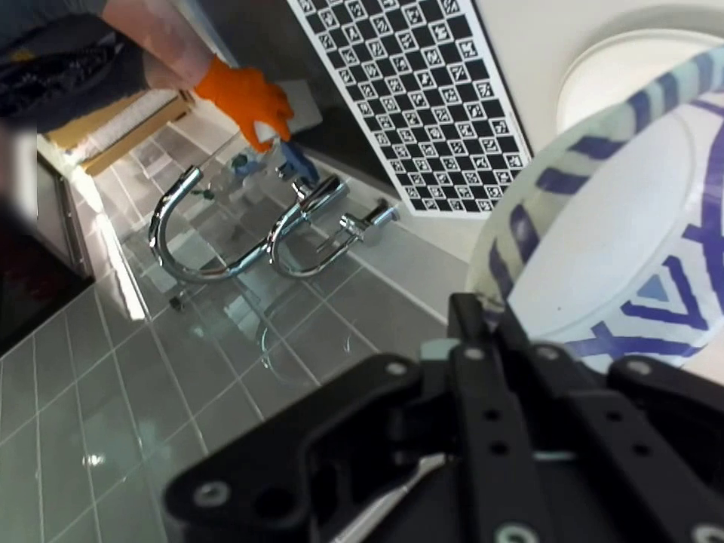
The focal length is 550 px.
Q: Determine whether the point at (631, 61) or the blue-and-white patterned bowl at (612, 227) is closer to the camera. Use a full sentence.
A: Measured from the camera, the closer of the point at (631, 61) and the blue-and-white patterned bowl at (612, 227) is the blue-and-white patterned bowl.
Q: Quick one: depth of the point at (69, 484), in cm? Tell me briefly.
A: The depth of the point at (69, 484) is 105.9 centimeters.
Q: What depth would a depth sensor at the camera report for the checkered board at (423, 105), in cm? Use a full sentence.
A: By my estimate, the checkered board at (423, 105) is 55.7 centimeters from the camera.
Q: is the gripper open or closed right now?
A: closed on the bowl's rim
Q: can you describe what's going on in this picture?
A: a black gripper is holding up a patterned bowl near a kitchen sink area with a curved chrome faucet and grey tiles. a checkered marker board sits beside it, and a person wearing an orange glove is reaching in from the top left. the whole view is tilted.
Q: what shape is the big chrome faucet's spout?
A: a curved hook, like a u
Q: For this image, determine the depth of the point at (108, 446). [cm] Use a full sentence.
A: Relative to the camera, the point at (108, 446) sits at a depth of 108.0 centimeters.
